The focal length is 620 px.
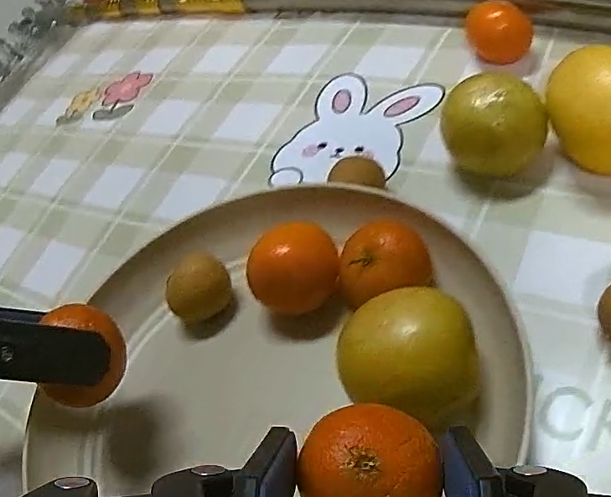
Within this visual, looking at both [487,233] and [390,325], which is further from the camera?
[487,233]

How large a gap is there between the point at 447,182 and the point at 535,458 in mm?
151

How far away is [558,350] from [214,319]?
0.158 m

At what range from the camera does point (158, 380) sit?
28.7 cm

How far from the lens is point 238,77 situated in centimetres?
44.3

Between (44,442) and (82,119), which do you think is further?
(82,119)

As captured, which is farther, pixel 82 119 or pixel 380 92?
pixel 82 119

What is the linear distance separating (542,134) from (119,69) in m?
0.385

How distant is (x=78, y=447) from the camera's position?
0.271 metres

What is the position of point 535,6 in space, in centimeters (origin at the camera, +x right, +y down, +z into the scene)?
(14.3, -15.9, 36.3)

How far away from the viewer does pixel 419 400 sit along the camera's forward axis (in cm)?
20.3

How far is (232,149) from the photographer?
1.267 ft

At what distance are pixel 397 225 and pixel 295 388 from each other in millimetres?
80

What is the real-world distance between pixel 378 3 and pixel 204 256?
248mm

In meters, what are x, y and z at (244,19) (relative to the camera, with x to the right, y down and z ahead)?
(-0.054, -0.192, 0.503)

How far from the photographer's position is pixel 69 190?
0.427m

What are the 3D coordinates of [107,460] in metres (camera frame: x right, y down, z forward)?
(-0.093, 0.095, 0.268)

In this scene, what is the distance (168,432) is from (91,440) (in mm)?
43

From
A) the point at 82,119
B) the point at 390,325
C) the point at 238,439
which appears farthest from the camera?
the point at 82,119

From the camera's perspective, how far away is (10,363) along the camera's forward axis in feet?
0.535

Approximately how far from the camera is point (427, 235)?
264 millimetres

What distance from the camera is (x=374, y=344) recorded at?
0.206 m

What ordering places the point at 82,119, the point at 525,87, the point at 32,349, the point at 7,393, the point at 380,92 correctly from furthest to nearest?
1. the point at 82,119
2. the point at 380,92
3. the point at 7,393
4. the point at 525,87
5. the point at 32,349
